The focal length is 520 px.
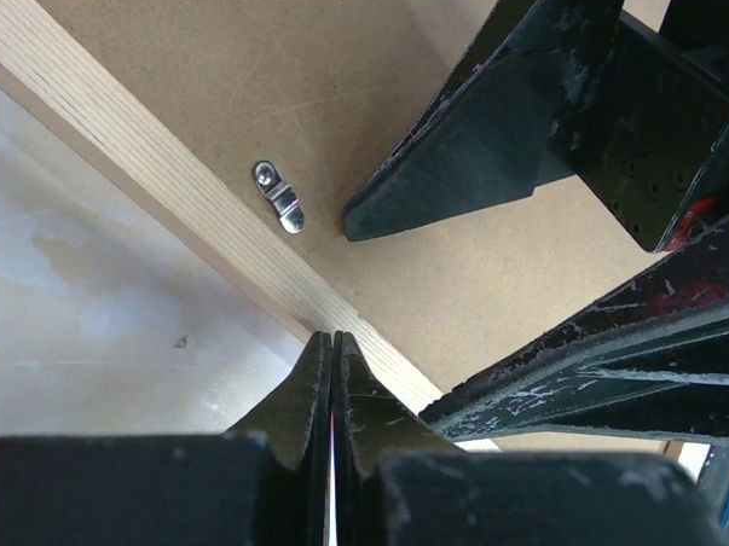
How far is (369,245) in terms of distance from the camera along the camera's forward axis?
17.0 centimetres

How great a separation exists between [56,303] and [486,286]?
0.150 meters

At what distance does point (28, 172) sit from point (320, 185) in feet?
0.250

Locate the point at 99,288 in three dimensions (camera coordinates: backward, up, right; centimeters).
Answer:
(-12.9, -0.4, -6.8)

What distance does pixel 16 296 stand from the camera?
0.118m

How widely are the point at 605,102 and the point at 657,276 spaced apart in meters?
0.076

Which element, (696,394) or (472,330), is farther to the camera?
(472,330)

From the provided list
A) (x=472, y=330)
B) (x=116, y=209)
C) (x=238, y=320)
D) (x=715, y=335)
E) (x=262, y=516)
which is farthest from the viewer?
(x=472, y=330)

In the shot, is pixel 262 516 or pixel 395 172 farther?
pixel 395 172

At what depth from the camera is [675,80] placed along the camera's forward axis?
0.412ft

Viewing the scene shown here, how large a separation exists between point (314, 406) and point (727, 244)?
0.072 meters

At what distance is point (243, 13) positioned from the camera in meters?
0.135

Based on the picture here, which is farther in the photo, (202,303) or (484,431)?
(202,303)

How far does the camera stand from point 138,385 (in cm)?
13.8

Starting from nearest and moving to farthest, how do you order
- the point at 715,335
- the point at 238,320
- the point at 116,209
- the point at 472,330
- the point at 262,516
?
the point at 262,516 < the point at 715,335 < the point at 116,209 < the point at 238,320 < the point at 472,330

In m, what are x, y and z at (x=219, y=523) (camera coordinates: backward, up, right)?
(-0.030, -0.015, -0.009)

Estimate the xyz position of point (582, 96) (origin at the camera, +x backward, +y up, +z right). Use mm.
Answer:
(-147, 49, 60)

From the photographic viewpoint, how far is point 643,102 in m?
0.136

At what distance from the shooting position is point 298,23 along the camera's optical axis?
0.145 metres

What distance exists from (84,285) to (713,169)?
0.155 metres

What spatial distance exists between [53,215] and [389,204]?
88 mm

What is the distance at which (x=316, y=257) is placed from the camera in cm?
15.8

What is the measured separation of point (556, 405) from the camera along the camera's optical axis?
0.115 m
